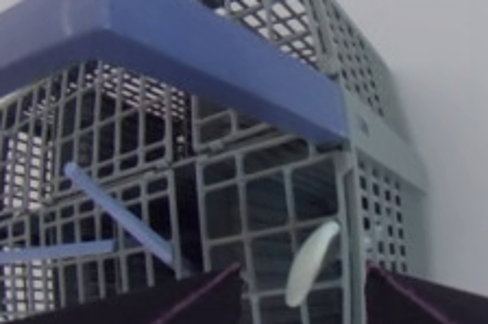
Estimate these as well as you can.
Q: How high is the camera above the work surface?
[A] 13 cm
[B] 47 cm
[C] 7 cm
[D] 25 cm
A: D
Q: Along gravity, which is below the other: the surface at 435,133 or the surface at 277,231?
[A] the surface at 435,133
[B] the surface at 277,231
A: A
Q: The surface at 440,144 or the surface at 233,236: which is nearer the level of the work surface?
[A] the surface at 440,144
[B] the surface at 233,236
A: A
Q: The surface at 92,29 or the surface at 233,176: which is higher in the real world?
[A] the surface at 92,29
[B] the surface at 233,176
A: A
